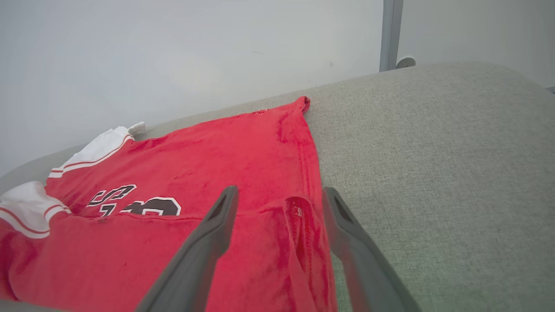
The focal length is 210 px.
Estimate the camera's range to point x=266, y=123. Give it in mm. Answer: 260
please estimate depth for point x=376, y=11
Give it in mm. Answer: 397
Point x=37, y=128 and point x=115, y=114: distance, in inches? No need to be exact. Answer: 10
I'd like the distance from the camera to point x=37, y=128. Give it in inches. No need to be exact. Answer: 23
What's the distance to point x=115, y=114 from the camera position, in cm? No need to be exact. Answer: 54
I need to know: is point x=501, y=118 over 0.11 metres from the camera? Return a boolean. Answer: true
